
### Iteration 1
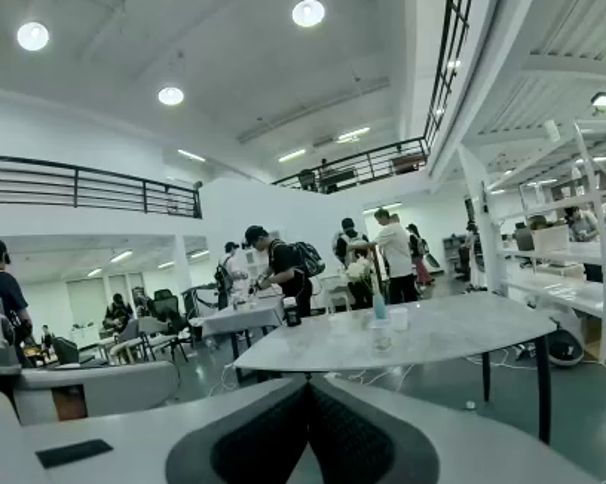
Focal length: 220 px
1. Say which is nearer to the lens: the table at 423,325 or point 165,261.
the table at 423,325
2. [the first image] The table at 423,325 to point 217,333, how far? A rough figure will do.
around 6 feet
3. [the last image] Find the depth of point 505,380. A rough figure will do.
around 4 feet

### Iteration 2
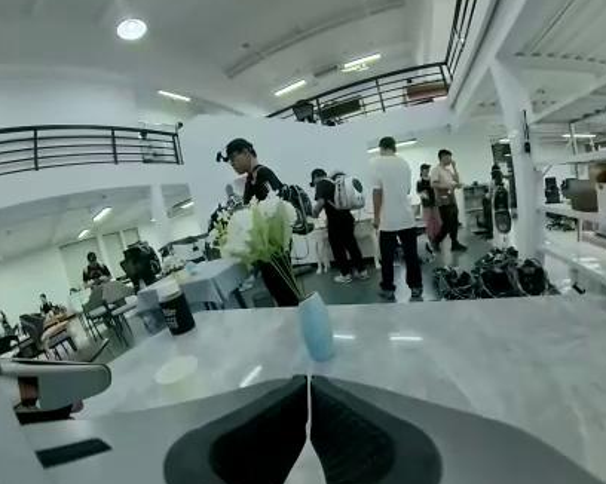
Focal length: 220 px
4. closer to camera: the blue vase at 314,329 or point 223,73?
the blue vase at 314,329
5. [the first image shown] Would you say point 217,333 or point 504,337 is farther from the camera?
point 217,333
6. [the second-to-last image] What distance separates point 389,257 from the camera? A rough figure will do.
around 9 feet

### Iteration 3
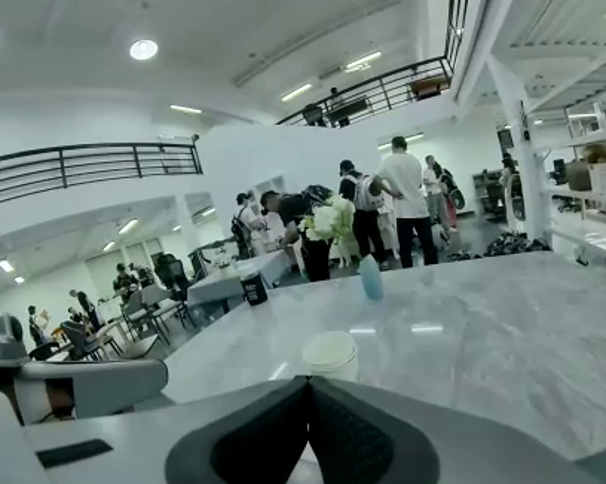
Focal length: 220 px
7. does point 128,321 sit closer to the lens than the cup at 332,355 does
nope
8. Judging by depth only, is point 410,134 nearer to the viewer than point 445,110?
nope
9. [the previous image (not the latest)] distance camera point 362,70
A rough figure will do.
around 15 feet
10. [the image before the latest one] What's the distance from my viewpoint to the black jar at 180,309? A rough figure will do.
around 2 feet
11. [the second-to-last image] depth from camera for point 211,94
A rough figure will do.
around 17 feet
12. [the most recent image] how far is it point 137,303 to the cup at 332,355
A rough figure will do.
around 11 feet
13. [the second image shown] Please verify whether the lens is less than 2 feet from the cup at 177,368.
yep
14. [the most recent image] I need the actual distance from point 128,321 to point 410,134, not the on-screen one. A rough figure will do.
around 21 feet
